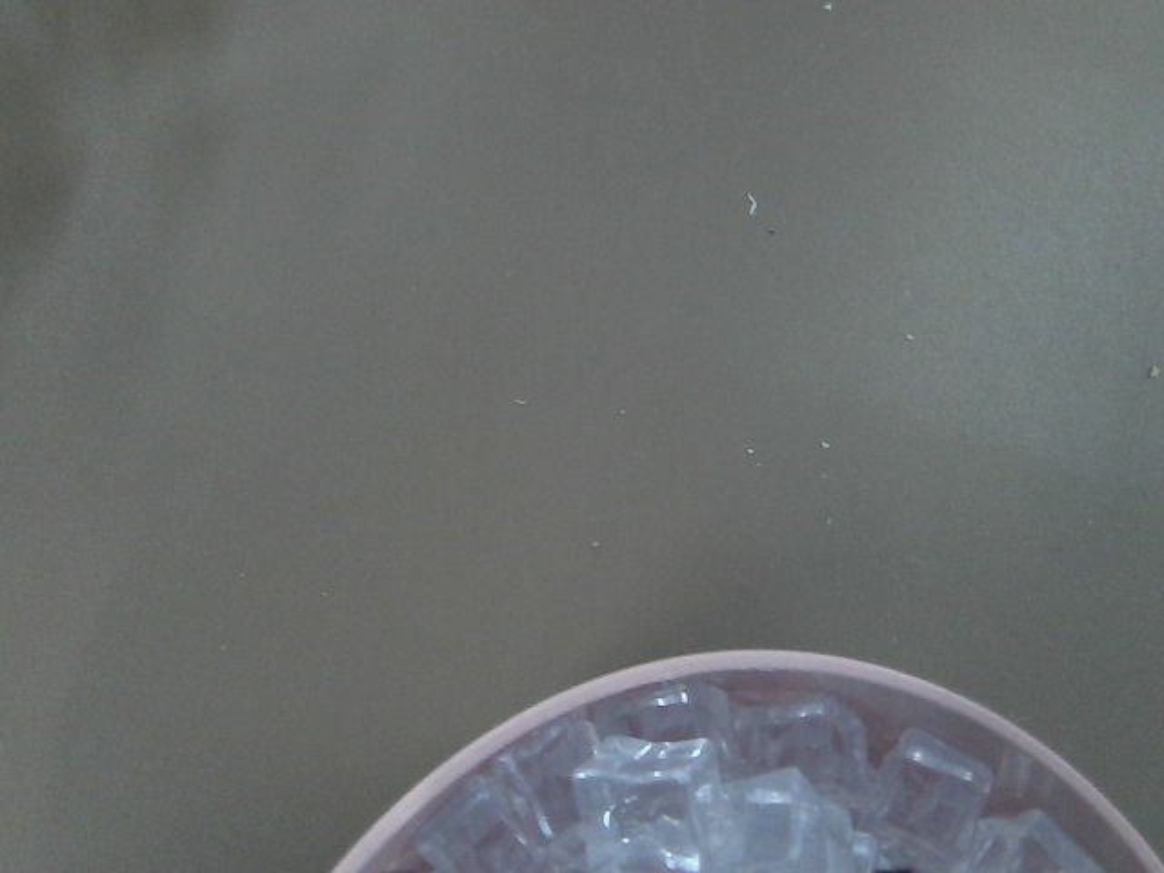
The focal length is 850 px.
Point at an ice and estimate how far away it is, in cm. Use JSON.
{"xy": [932, 786], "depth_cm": 18.0}
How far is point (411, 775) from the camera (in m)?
0.238
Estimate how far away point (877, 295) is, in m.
0.287
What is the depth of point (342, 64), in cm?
27.5
